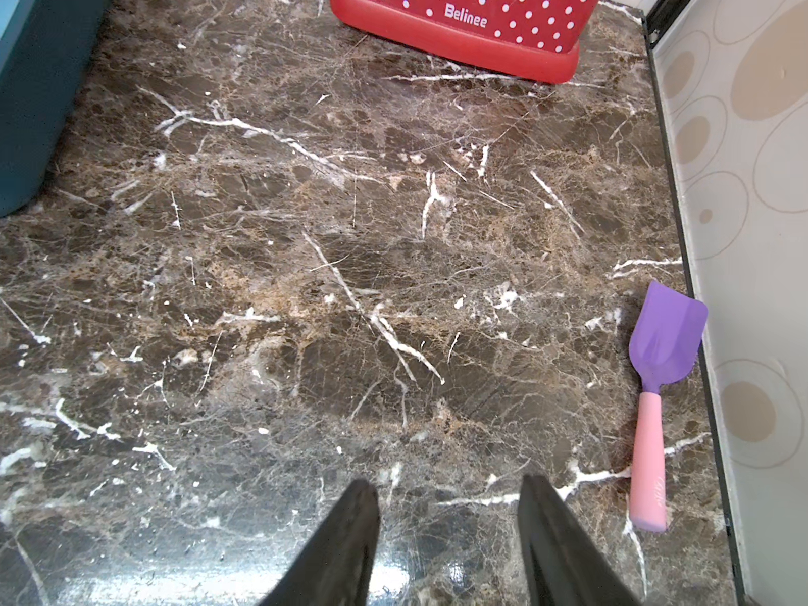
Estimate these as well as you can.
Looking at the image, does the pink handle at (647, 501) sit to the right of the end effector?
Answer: yep
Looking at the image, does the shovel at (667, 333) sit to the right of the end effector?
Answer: yep
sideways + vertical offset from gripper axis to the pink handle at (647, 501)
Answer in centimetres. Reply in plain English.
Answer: To line the gripper up with the pink handle at (647, 501) in its own frame, it should move 15.4 centimetres right and 16.1 centimetres down.
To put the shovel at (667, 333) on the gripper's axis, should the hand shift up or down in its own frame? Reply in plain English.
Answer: To aim directly at the shovel at (667, 333), the end effector must shift, in its own frame, down.
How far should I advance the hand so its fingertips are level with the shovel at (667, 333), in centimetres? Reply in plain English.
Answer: Measured along the approach axis, the fingertips are short of the shovel at (667, 333) by 21.2 centimetres.
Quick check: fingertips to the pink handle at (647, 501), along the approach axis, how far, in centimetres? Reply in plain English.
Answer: Only counting the approach direction, the pink handle at (647, 501) is forward of the fingertip plane by 11.0 centimetres.
